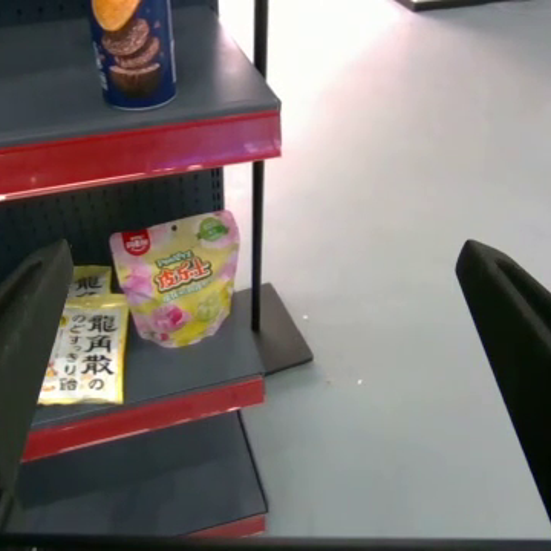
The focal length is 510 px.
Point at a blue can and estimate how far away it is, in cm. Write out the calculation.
Pixel: (130, 22)
Edges: (96, 56), (174, 51)
Span in the image = √((174 - 96)² + (56 - 51)²) = 78 px
True span ≈ 6.4 cm
Depth = focal length × true span / span in the image = 510 × 6.4 / 78 = 41.8 cm
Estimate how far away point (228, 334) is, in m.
0.819
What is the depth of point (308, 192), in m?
2.047
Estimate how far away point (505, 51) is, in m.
3.008
